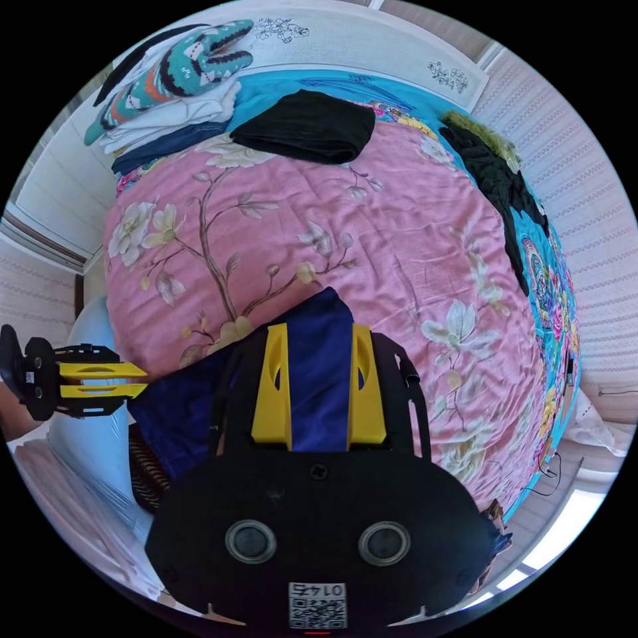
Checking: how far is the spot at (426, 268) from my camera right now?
249 mm.
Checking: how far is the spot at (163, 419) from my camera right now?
182 mm.
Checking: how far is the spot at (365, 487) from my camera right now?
39 mm.
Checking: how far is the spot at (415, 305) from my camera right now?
247 mm.
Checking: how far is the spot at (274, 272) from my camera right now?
222 mm.
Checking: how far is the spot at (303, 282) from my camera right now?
226 mm.
